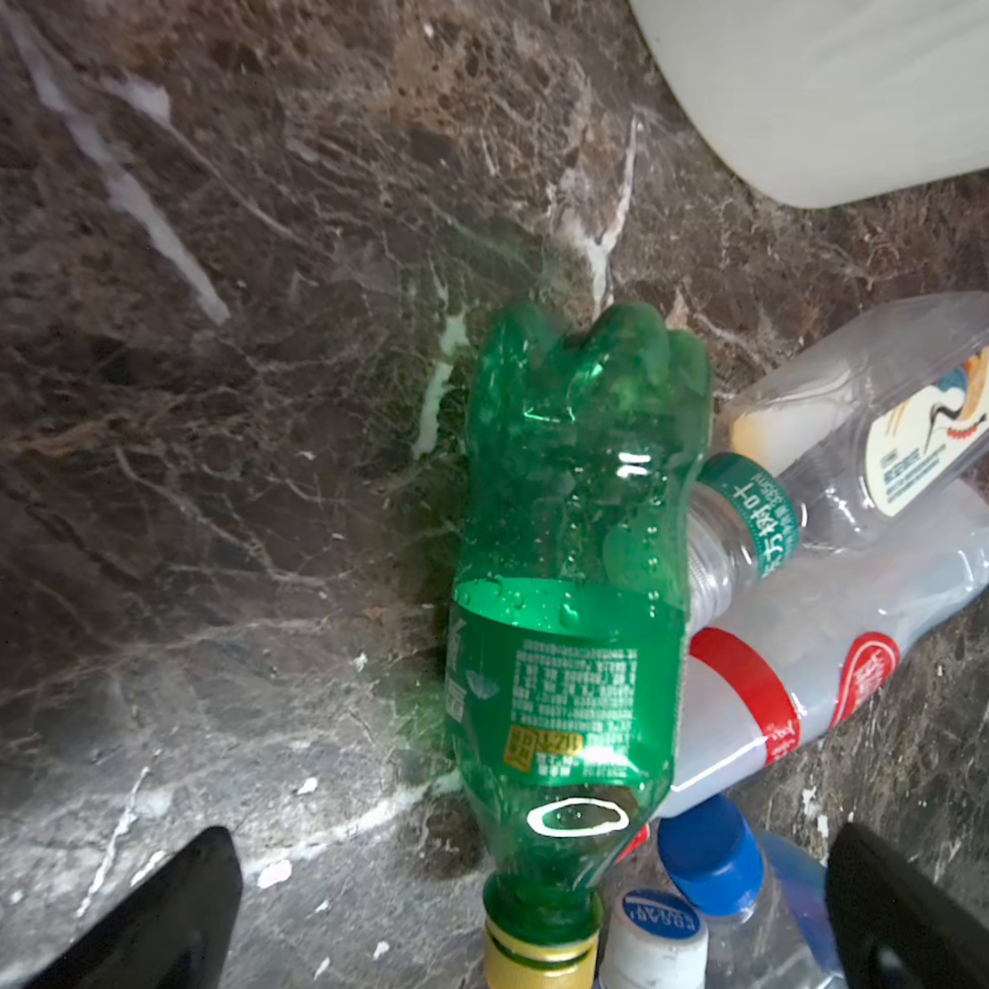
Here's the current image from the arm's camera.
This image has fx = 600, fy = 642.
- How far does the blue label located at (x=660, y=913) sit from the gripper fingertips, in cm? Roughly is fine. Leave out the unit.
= 12
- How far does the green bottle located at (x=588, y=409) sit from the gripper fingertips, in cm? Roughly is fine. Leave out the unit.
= 8
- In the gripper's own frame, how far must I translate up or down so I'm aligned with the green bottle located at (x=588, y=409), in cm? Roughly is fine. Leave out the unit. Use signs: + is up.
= 5
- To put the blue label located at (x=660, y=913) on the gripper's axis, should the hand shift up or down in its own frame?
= down
